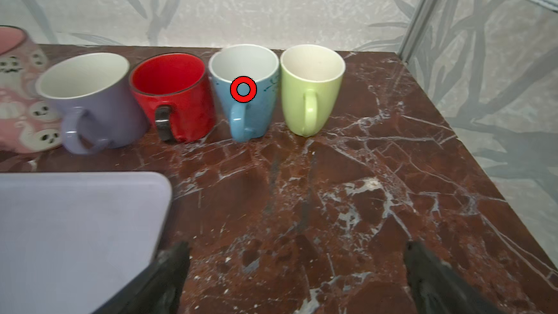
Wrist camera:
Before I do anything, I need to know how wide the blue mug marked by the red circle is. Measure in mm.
around 73 mm
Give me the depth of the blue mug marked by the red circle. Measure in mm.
around 238 mm
